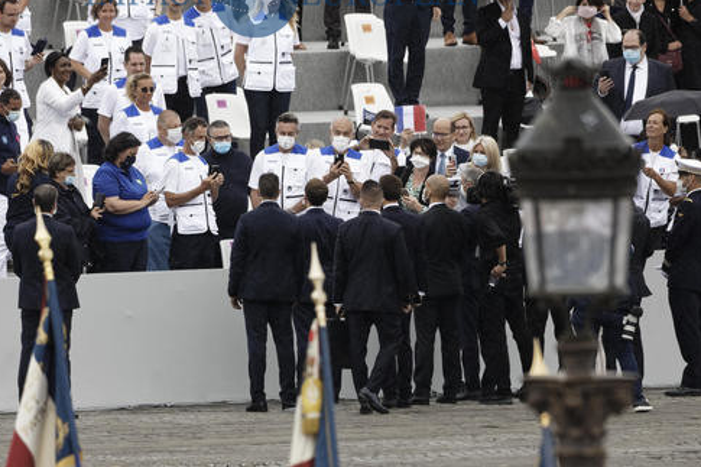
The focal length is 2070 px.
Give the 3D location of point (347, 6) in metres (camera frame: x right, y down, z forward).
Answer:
(-0.05, -3.41, 31.15)

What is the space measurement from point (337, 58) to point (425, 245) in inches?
382

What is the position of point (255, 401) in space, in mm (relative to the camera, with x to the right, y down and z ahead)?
(-945, 1662, 20427)

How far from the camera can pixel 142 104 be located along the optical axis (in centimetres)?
2257

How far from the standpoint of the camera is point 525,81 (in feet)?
84.6

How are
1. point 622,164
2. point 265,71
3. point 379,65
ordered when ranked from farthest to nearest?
point 379,65
point 265,71
point 622,164

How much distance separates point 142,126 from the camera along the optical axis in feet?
74.3

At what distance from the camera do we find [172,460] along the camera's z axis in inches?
674

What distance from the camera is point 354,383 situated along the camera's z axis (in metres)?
20.5

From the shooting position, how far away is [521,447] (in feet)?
57.8

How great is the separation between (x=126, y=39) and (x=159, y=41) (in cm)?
45

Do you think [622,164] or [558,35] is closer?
[622,164]

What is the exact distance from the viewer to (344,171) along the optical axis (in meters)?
21.5

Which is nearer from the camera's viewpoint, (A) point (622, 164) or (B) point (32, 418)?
(A) point (622, 164)

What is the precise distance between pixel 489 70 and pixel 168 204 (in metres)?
5.57

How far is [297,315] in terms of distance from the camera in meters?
20.8

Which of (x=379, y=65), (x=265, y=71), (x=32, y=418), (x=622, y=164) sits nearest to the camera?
(x=622, y=164)

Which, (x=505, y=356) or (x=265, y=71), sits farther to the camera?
(x=265, y=71)

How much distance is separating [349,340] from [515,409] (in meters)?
1.78

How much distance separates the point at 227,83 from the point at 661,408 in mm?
8307

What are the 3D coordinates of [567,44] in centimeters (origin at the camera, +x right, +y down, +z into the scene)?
(260, -227, 2500)

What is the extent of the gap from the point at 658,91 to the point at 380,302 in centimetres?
662

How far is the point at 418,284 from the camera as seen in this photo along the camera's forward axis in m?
20.6
